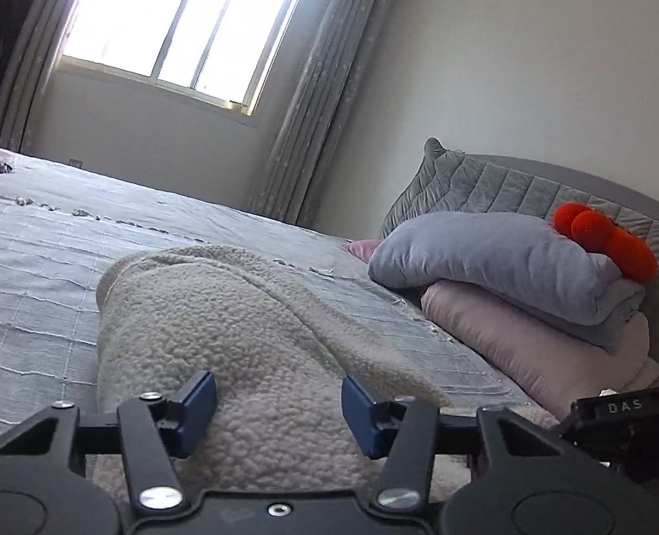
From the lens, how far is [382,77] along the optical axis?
251.3 cm

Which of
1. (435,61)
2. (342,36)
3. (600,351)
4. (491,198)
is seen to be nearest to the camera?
(600,351)

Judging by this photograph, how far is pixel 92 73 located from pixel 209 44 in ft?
2.596

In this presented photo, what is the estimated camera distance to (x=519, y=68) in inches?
64.57

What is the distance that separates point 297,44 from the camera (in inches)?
95.63

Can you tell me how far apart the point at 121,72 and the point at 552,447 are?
2.573 meters

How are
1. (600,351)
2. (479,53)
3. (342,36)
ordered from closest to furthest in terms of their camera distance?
(600,351) < (479,53) < (342,36)

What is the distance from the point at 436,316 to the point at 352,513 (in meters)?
0.999

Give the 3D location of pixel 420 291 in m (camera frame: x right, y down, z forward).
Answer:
(0.264, 0.067, 1.156)

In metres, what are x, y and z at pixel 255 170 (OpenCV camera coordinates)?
(-0.474, -0.634, 2.559)

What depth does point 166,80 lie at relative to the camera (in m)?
2.212

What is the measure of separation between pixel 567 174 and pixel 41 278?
166.2 cm

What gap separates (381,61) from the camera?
2.553 m

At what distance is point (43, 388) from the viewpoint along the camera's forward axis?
0.840 ft

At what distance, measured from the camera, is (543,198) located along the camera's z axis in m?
1.399

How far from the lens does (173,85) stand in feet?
7.219

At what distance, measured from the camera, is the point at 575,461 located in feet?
0.215

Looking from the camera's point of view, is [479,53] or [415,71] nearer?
[479,53]

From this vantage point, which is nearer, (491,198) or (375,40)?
(491,198)

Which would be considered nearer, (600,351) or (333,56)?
(600,351)

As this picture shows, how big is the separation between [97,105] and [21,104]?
47.3cm

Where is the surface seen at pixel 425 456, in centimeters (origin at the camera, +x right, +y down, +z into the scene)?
(2.1, 3.9, 7.6)

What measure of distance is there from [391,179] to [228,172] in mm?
1017
